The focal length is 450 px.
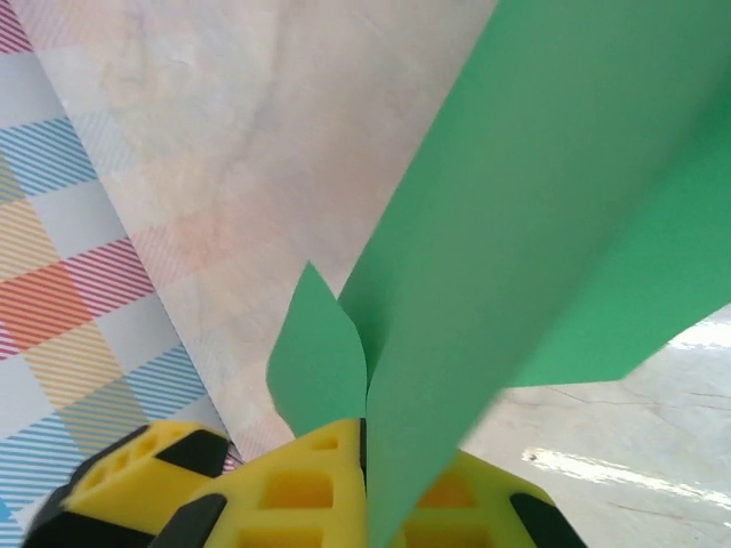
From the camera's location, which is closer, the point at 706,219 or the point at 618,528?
the point at 706,219

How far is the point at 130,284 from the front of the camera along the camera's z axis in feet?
2.045

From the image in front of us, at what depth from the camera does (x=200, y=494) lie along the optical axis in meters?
0.064

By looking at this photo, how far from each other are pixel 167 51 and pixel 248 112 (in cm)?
9.2

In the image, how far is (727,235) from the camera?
113mm

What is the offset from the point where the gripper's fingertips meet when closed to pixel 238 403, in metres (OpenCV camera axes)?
(-0.146, 0.117, 0.439)

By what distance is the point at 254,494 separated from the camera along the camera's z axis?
0.063 metres

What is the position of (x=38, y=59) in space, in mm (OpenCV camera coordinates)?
(-413, -277, 570)

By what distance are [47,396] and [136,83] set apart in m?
0.427

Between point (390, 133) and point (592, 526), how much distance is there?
7.58 inches

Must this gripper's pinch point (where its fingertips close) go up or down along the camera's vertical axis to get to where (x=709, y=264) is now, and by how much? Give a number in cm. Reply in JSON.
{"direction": "up", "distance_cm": 3.8}

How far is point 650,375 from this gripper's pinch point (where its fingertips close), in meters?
0.109

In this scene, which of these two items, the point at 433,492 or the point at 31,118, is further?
the point at 31,118

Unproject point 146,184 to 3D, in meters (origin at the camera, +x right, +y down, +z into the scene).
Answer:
(-0.208, -0.089, 0.435)

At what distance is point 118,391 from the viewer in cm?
60.6

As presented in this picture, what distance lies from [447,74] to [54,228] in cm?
59.7

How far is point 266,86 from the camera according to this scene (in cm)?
23.1

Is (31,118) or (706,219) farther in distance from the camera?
(31,118)

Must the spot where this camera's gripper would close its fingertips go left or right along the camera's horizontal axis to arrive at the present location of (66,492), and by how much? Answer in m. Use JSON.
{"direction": "left", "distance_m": 0.120}

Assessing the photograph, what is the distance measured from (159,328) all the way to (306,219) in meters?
0.476

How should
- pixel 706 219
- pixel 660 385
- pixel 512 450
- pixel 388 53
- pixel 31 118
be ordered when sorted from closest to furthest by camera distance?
pixel 706 219 < pixel 660 385 < pixel 388 53 < pixel 512 450 < pixel 31 118

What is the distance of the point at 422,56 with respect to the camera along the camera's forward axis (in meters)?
0.159

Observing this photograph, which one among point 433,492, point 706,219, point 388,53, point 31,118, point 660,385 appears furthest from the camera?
point 31,118

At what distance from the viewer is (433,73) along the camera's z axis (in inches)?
6.23

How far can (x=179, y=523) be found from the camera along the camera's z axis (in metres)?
0.057

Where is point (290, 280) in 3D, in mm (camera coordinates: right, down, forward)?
(-46, 3, 301)

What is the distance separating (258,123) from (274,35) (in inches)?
2.07
